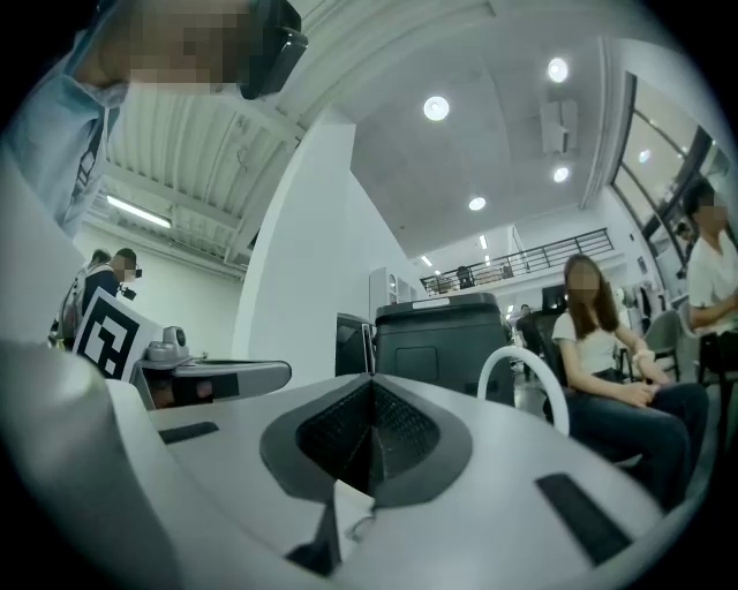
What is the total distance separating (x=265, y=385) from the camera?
0.411 feet

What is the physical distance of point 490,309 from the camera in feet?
1.694

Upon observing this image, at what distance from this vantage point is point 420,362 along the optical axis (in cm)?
56.0

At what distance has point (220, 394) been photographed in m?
0.095

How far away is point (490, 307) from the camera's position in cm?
51.5
